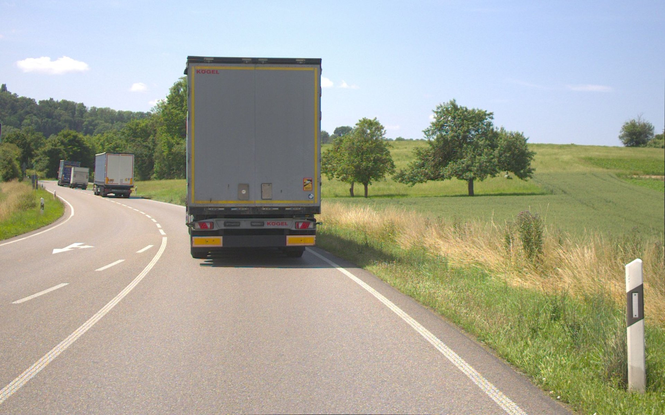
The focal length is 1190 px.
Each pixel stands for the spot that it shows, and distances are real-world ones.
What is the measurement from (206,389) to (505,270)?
417 inches

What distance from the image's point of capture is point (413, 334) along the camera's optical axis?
1232 centimetres

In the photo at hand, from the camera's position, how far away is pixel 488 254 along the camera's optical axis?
2042 cm

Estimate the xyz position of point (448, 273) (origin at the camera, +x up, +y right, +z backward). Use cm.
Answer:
(-114, 192, -1929)

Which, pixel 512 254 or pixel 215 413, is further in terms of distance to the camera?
pixel 512 254

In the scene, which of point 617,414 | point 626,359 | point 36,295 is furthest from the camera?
point 36,295

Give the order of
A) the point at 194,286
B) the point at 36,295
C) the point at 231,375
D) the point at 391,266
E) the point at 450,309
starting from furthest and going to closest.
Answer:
the point at 391,266
the point at 194,286
the point at 36,295
the point at 450,309
the point at 231,375

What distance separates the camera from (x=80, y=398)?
8626 millimetres

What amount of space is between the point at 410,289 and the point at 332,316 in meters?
3.98

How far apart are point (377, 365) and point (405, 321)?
135 inches

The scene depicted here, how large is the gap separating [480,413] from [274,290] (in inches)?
379

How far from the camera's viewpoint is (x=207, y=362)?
10.4 metres

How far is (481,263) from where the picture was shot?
67.3 ft

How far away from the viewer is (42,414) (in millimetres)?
7952

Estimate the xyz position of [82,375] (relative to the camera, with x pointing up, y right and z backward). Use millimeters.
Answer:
(-1390, -2017, -9660)

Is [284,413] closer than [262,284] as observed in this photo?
Yes

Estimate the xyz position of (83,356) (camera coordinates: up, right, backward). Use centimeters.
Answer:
(-137, -222, -1068)

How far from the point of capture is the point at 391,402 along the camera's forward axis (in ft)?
28.0

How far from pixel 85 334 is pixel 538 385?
5.20 meters

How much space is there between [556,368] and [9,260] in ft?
55.3

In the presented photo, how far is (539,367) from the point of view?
9.77 m

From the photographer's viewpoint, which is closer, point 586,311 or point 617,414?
point 617,414

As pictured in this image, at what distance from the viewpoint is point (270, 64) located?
21981 mm
